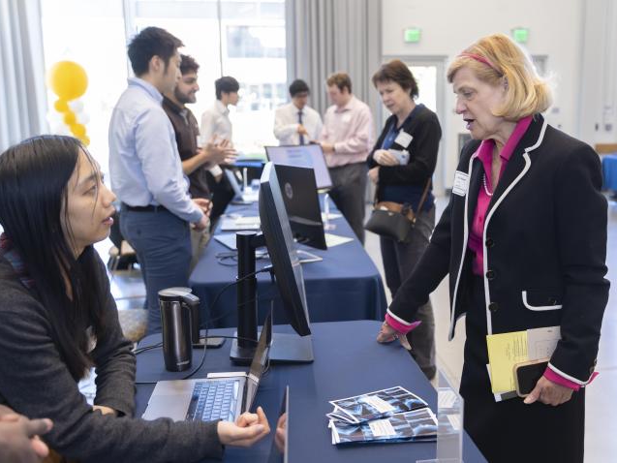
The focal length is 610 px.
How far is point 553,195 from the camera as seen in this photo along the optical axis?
1.17m

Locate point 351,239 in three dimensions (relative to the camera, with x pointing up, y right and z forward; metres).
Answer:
(-0.04, 0.19, 2.73)

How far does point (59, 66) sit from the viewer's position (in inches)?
273

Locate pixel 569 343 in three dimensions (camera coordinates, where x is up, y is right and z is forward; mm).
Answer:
(-215, 501, 1137)

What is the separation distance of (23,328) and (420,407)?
666 millimetres

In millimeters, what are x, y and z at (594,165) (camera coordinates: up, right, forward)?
(130, 561, 1157)

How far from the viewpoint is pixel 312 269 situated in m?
2.20

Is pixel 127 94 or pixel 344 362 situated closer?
pixel 344 362

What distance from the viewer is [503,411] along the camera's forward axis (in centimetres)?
129

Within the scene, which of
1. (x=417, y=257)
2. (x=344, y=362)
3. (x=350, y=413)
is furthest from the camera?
(x=417, y=257)

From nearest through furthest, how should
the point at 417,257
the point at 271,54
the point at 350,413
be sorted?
the point at 350,413, the point at 417,257, the point at 271,54

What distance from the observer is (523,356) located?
1187 millimetres

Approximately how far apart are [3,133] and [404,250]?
591 centimetres

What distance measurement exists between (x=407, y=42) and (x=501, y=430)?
25.5 ft

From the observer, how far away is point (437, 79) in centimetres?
848

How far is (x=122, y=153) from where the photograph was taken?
239 cm

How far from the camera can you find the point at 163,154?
234 cm

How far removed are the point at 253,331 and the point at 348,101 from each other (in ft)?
10.4

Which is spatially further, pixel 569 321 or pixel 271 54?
pixel 271 54

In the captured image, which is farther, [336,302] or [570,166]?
[336,302]

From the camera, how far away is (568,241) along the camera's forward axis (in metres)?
1.16

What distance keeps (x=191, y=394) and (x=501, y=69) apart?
900 mm

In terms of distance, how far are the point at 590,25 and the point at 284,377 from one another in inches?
351
